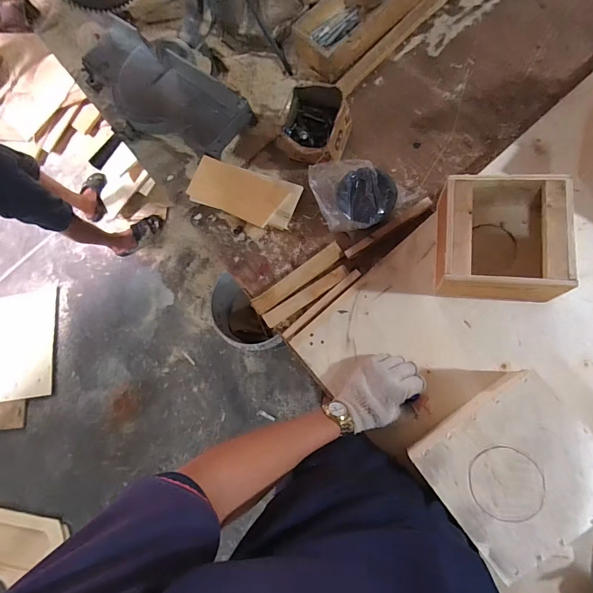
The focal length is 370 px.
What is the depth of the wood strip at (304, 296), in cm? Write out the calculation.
Endpoints: (266, 324), (348, 272)
Physical size ≈ 18.5 cm
Size in pixels = √((348 - 266)² + (324 - 272)²) = 97 px
Distance from the camera = focal length · physical size / size in pixels = 370 · 18.5 / 97 = 70.6 cm
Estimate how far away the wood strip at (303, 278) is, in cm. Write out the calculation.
Endpoints: (255, 311), (341, 249)
Physical size ≈ 20.5 cm
Size in pixels = √((341 - 255)² + (311 - 249)²) = 106 px
Distance from the camera = focal length · physical size / size in pixels = 370 · 20.5 / 106 = 71.6 cm
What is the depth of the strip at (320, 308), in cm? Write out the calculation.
Endpoints: (283, 338), (359, 272)
Physical size ≈ 18.9 cm
Size in pixels = √((359 - 283)² + (338 - 272)²) = 101 px
Distance from the camera = focal length · physical size / size in pixels = 370 · 18.9 / 101 = 69.2 cm
